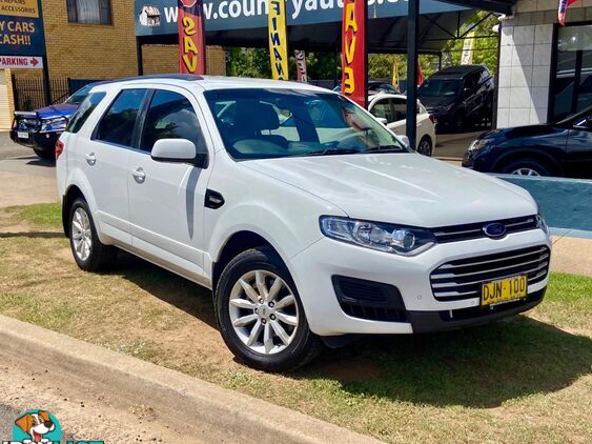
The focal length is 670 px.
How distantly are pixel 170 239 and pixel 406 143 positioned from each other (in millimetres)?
2021

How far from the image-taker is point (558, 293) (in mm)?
5351

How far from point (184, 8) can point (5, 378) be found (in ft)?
35.5

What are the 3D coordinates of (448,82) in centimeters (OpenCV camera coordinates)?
(481, -439, 2088)

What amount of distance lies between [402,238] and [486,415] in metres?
1.03

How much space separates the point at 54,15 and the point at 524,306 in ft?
83.7

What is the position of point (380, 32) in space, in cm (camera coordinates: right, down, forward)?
(252, -569, 1986)

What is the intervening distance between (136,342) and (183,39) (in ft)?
34.1

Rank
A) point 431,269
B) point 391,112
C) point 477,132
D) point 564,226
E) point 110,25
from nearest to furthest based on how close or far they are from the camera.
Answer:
point 431,269, point 564,226, point 391,112, point 477,132, point 110,25

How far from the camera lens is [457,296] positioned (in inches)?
140

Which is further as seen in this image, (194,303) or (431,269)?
(194,303)

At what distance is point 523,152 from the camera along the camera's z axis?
331 inches

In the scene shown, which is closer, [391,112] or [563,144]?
[563,144]

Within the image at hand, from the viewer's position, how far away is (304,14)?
43.6 ft

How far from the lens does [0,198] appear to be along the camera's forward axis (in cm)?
1057

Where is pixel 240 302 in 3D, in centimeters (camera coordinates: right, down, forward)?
(-34, 49, 408)

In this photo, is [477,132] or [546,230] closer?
[546,230]

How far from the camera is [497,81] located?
12.9m

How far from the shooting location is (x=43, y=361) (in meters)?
4.38

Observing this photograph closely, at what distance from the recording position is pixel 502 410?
354cm

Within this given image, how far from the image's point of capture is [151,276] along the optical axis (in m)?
6.10

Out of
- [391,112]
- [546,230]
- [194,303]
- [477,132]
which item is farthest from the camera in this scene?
[477,132]

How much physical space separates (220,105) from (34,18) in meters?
14.0
